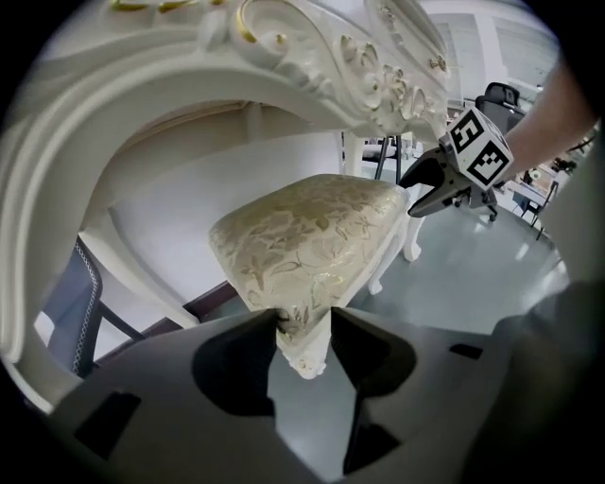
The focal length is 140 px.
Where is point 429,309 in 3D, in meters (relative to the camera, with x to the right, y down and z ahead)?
(0.473, 0.255, 0.399)

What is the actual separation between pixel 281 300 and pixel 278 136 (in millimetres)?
511

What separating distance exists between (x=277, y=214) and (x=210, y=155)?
1.175 ft

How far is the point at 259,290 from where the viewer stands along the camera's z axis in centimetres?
10.7

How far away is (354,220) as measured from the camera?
13.4cm

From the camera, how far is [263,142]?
1.296ft

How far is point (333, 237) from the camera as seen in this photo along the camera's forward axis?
0.123 meters

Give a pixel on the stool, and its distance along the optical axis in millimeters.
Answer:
(303, 236), 127 millimeters

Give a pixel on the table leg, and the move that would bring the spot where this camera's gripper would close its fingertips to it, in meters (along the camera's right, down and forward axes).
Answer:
(414,236), offset (0.451, -0.073, 0.392)

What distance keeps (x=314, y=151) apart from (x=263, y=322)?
632mm

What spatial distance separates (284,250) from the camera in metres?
0.121

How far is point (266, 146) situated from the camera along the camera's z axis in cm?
40.9

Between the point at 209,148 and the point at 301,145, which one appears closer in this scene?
the point at 209,148

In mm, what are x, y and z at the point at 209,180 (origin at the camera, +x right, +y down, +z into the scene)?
(-276, -182, 357)

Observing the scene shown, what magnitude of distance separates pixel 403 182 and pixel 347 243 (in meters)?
0.239

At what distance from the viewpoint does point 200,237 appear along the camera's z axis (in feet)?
1.352

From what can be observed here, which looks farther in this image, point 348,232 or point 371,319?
point 348,232

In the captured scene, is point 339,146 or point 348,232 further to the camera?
point 339,146

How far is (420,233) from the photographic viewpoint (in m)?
0.704
